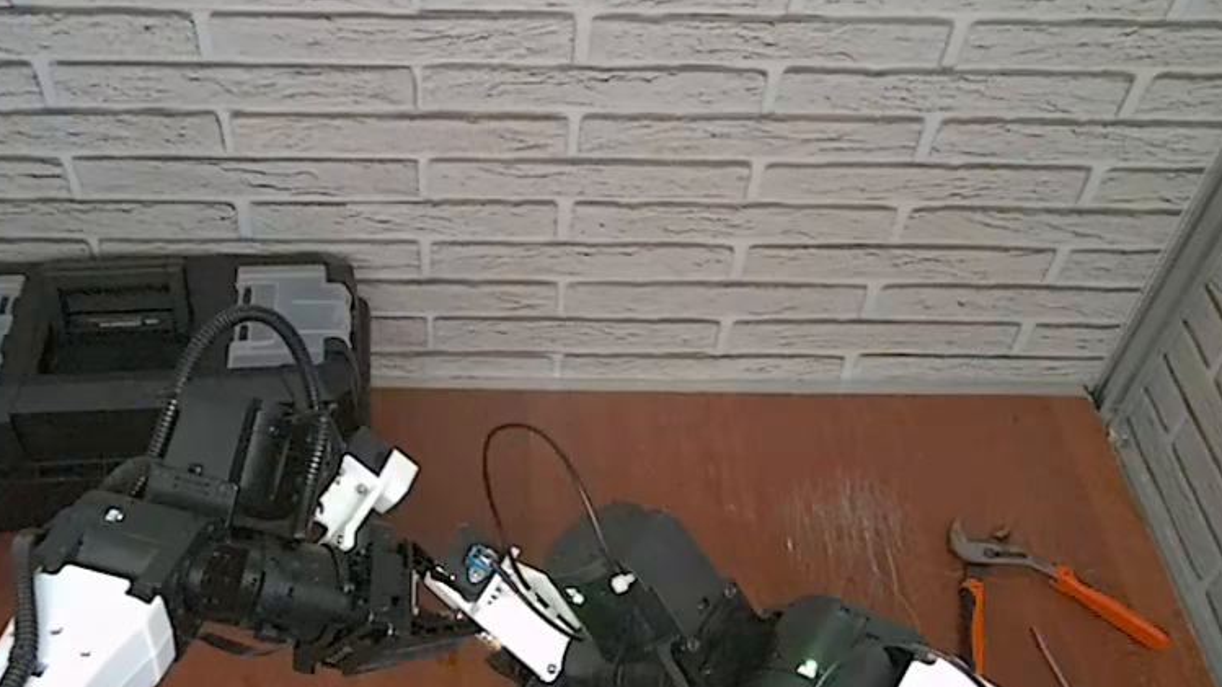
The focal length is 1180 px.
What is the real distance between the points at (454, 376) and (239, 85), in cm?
38.3
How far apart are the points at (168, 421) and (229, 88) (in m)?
0.50
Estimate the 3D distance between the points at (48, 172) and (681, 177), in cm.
58.0
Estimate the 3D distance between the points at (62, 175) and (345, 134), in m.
0.27
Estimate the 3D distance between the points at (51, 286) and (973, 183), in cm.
83.1
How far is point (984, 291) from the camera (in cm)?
118.0
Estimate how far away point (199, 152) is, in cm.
106.0
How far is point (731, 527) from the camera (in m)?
1.13
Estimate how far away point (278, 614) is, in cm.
66.1
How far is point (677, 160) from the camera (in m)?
1.07
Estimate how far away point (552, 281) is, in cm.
117.8
